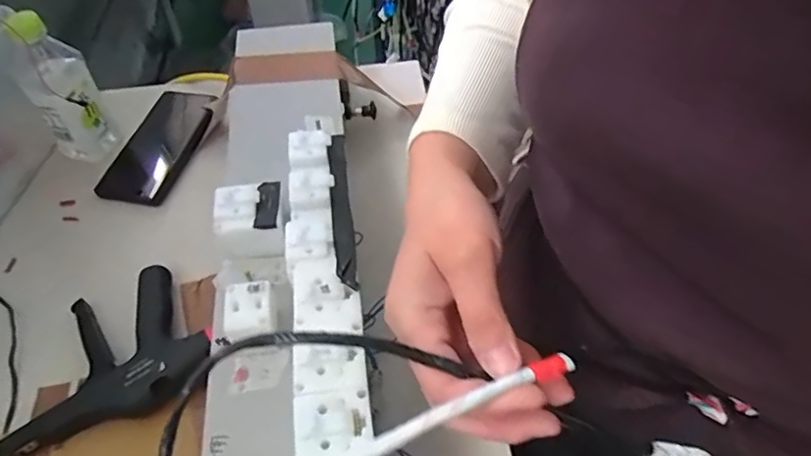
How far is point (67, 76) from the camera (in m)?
0.559
